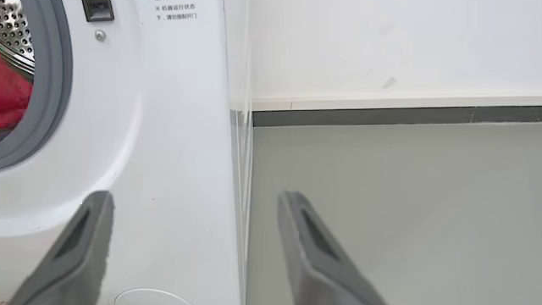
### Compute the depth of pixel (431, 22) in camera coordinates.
36.0 in.

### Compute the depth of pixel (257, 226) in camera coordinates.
30.8 in.

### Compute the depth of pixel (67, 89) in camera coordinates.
13.9 in.

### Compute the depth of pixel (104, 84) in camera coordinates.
13.8 in.

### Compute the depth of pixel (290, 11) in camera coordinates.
35.2 in.

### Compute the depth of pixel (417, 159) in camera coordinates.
37.3 in.

